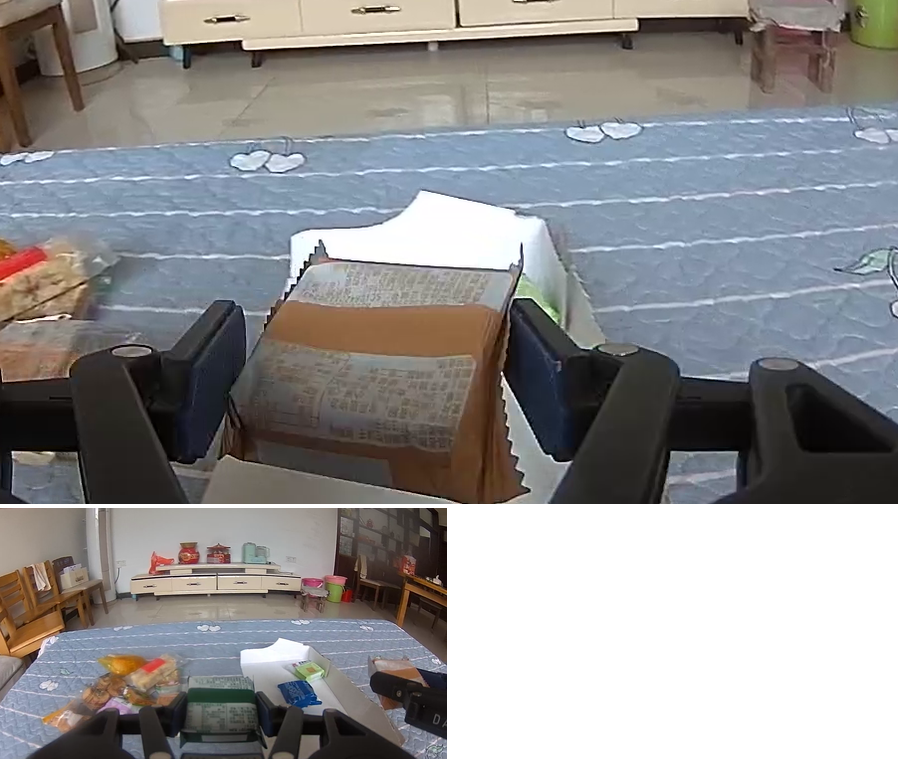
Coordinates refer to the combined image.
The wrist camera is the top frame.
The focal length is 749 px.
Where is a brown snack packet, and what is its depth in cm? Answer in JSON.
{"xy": [380, 385], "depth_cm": 11.3}
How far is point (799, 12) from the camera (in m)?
2.009
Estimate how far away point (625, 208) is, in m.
0.495
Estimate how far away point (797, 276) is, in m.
0.390
